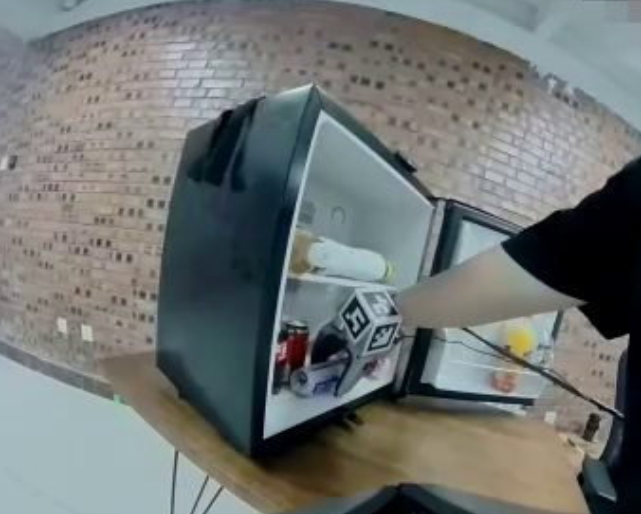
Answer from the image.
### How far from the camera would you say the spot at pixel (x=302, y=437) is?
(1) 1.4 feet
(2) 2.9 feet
(1) 1.4 feet

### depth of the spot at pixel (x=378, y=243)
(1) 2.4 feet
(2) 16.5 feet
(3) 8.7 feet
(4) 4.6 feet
(1) 2.4 feet

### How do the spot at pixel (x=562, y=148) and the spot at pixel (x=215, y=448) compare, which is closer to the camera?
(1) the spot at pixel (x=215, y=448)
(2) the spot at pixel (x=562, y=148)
(1) the spot at pixel (x=215, y=448)

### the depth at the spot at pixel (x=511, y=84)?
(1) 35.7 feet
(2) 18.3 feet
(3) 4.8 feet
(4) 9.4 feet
(3) 4.8 feet

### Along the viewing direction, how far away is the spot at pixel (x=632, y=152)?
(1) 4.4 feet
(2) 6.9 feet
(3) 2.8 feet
(1) 4.4 feet

